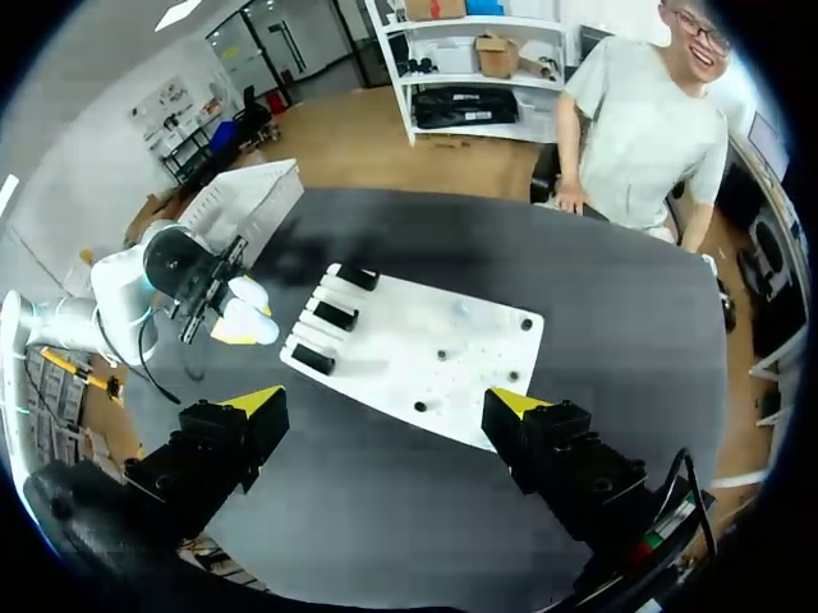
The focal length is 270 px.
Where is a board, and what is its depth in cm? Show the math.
Pixel: (422, 351)
Opposite edges: (388, 414), (434, 287)
Size in the image = √((434 - 388)² + (414 - 287)²) = 135 px
True size ≈ 15.8 cm
Distance = focal length × true size / size in the image = 270 × 15.8 / 135 = 31.6 cm
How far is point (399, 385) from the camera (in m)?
0.283
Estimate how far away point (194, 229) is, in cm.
55.3
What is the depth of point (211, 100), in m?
2.545
